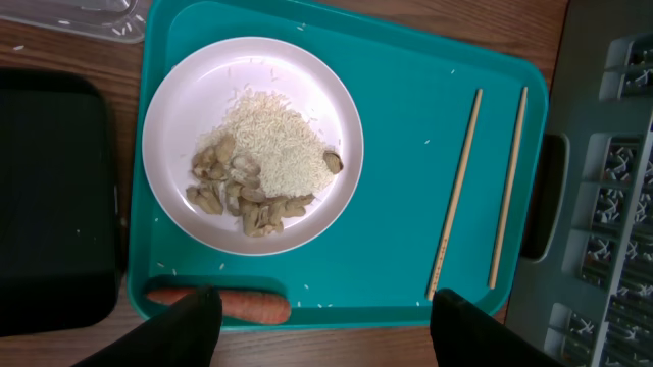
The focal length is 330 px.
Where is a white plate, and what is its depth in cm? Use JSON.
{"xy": [257, 62], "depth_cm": 28.3}
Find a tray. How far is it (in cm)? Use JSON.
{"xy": [352, 278], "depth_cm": 34.8}
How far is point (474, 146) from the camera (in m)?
0.368
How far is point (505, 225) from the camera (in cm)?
39.4
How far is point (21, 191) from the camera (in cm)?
25.5
